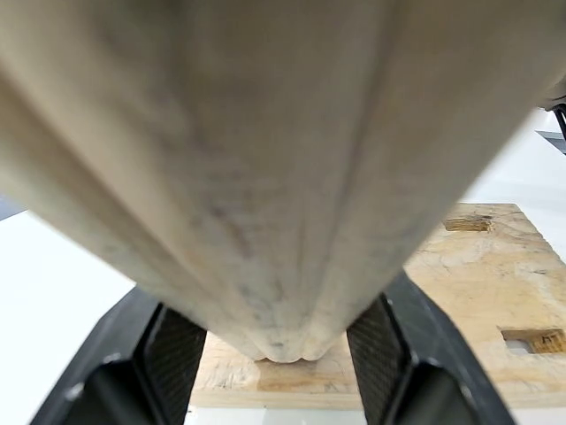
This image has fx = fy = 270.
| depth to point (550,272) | 14 cm |
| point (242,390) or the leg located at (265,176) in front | the leg located at (265,176) |
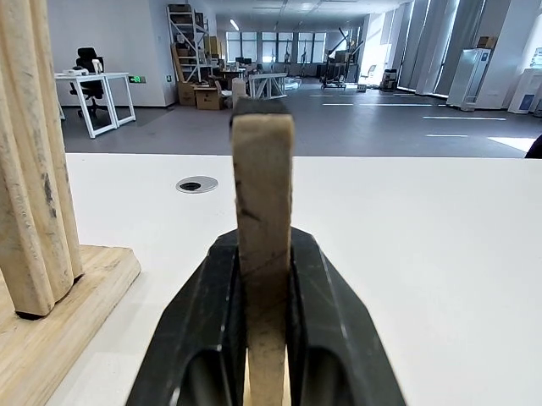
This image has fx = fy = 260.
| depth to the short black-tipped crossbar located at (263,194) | 6 cm |
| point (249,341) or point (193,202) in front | point (249,341) |
